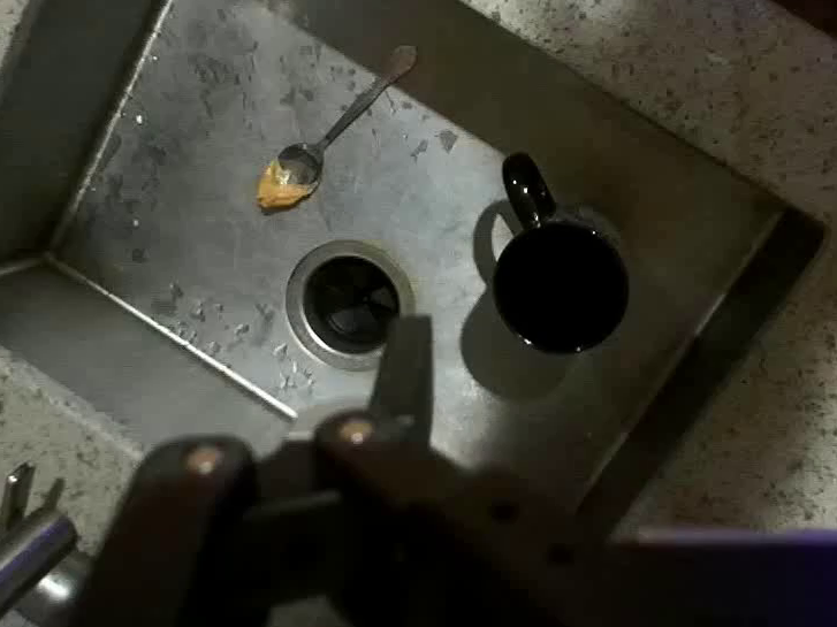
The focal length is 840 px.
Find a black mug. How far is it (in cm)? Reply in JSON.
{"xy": [562, 284], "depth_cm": 53.8}
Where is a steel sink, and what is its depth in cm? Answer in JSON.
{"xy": [214, 112], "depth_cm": 71.9}
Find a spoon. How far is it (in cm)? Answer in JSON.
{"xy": [329, 135], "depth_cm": 70.3}
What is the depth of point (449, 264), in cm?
70.9
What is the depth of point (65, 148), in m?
0.700
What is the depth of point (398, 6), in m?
0.677
